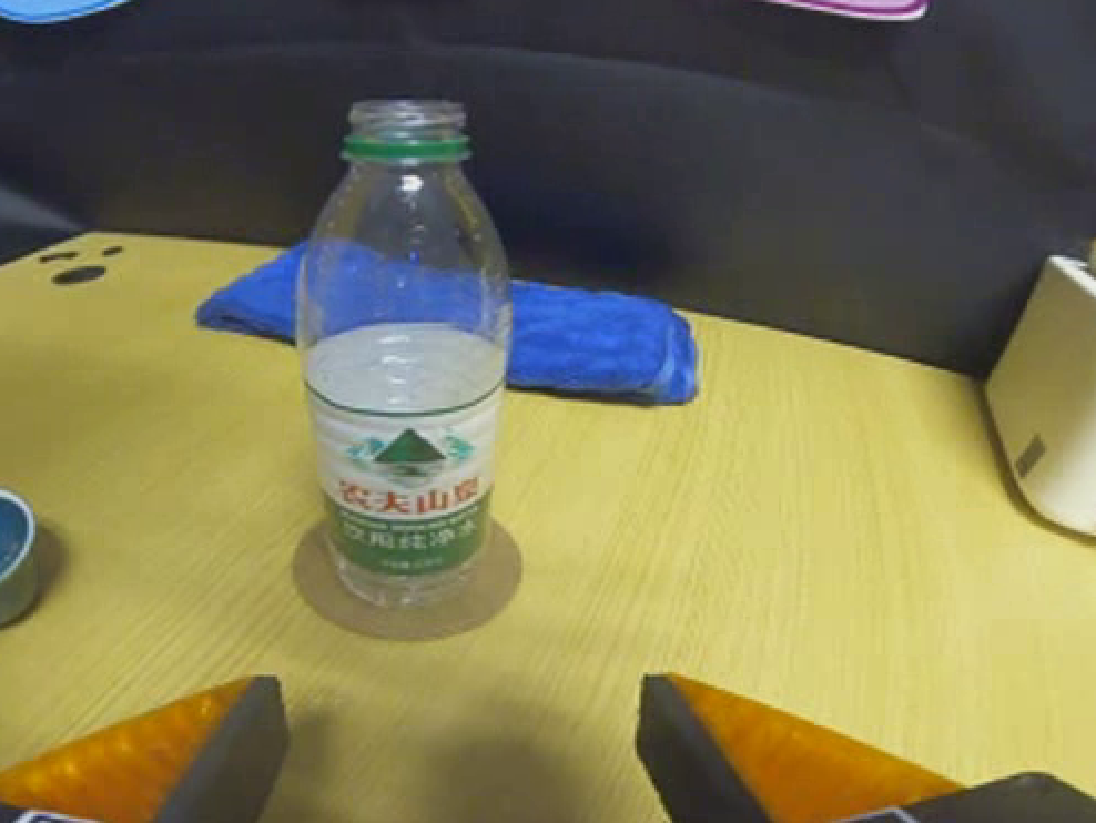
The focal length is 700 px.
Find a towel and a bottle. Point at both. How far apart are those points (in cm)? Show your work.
Towel: pixel (602, 342), depth ≈ 42.2 cm
Bottle: pixel (404, 265), depth ≈ 17.6 cm
Offset in the image plane ≈ 10.1 cm
Depth offset = 42.2 − 17.6 = 24.6 cm
Distance = √(offset in the image plane² + depth offset²) = √(10.1² + 24.6²) = 26.6 cm
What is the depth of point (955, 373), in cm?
47.9
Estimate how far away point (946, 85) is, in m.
0.308
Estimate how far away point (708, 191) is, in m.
0.441
